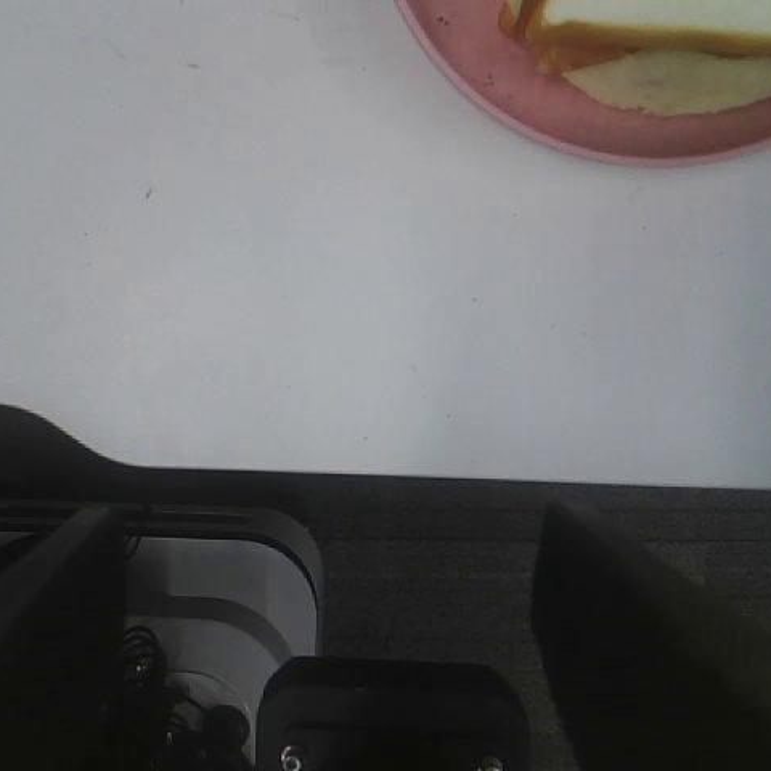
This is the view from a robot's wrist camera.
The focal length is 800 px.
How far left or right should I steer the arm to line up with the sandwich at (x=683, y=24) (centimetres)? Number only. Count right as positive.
+11.8
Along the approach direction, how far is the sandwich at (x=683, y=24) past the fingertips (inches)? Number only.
7.0
